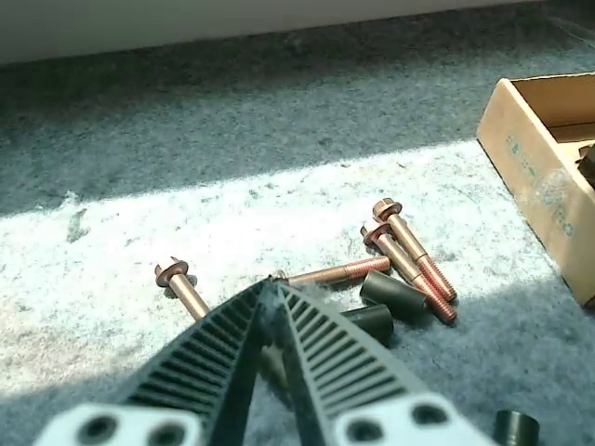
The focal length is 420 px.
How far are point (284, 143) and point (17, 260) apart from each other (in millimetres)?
196

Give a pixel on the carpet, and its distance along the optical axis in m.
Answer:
(140,140), 0.330 m

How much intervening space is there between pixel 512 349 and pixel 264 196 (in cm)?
17.7

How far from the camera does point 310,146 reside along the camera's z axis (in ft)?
1.07

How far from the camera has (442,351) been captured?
22.4 cm

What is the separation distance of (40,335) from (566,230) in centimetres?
30.1

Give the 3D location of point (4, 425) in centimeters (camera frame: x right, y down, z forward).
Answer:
(-14.3, 9.8, 20.2)

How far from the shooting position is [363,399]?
0.261 feet

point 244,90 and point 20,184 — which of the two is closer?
point 20,184

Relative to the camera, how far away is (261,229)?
0.28 m

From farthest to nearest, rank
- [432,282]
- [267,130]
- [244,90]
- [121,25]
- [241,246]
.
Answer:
1. [121,25]
2. [244,90]
3. [267,130]
4. [241,246]
5. [432,282]

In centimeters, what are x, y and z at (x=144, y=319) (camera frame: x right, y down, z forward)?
(-8.6, 5.4, 23.7)

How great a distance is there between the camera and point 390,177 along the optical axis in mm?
304

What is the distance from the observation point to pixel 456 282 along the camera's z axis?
0.25m

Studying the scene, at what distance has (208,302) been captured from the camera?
9.56 inches

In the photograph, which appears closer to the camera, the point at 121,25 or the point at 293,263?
the point at 293,263

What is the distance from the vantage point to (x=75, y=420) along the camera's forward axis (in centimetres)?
7.1

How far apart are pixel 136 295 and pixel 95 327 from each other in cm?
2.7
